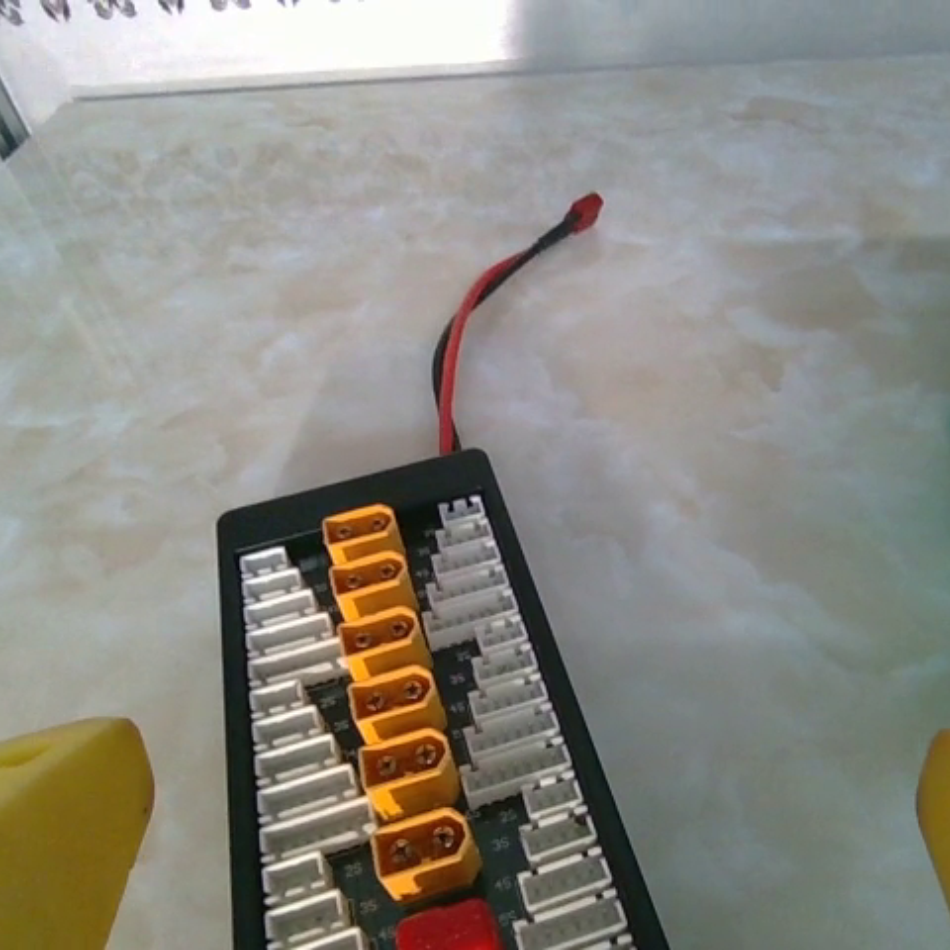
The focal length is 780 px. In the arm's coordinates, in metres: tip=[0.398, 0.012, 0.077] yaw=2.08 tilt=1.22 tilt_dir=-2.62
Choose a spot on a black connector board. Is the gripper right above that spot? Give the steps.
Black connector board: pixel (422, 735)
Spot straight below the gripper: (539, 889)
Offset right in the image ≈ -0.020 m
Offset up in the image ≈ 0.022 m
Image right, in the arm's axes = (cos(yaw), sin(yaw)) = (cos(2.08), sin(2.08)) = (-0.487, 0.873)
Image up, in the arm's axes = (-sin(yaw), cos(yaw)) = (-0.873, -0.487)
Move = offset right × image right + offset up × image up = -0.020 × (-0.487, 0.873) + 0.022 × (-0.873, -0.487) = (-0.009, -0.028) m
Target = tip + move = (0.398, 0.012) + (-0.009, -0.028) = (0.389, -0.016) m
Length of the move = √((-0.009)² + (-0.028)²) = 0.029 m
Lined up (within 0.02 m)? 0.029 ≥ 0.02, so no
